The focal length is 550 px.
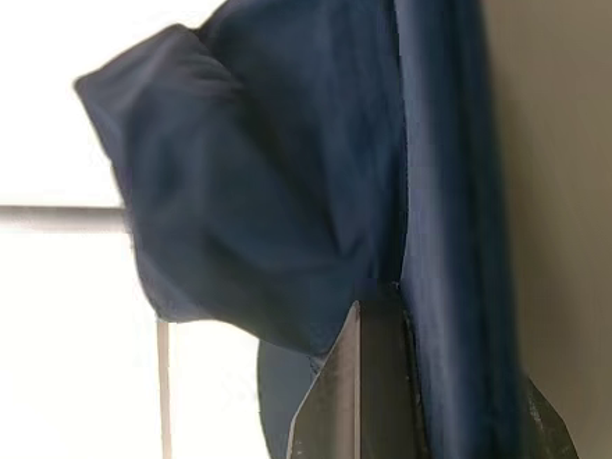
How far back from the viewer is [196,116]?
0.492 feet

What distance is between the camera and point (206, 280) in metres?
0.140

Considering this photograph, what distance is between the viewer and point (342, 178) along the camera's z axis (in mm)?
129

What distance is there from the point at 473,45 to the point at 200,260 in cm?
9.6

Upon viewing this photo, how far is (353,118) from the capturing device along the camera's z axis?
128 mm

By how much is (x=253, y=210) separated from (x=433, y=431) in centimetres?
8.4

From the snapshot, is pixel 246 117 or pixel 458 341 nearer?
pixel 458 341

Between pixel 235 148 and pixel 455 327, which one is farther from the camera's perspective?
pixel 235 148

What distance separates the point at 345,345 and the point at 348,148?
0.065 metres

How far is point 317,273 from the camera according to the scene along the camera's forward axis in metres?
0.127

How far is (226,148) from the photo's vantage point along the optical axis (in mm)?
143

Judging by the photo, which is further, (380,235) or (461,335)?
(380,235)

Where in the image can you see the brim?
[452, 200]

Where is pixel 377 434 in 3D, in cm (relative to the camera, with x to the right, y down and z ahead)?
(0.8, 2.4, 6.2)

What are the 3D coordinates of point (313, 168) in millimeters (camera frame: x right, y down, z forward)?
(2, -15, 137)

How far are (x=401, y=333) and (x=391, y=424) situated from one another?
15mm

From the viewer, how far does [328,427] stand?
0.064 m

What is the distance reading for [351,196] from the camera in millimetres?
125
